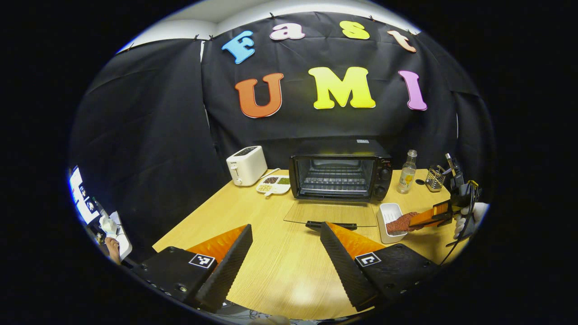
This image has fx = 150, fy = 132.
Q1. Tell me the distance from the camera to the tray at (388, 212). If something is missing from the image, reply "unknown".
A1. 34.4 centimetres.

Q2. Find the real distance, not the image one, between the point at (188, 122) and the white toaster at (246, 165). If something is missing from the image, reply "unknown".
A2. 49.1 centimetres.

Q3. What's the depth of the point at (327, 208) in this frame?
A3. 44.3 centimetres.

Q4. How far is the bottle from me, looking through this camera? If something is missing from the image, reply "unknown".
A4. 37.3 centimetres.

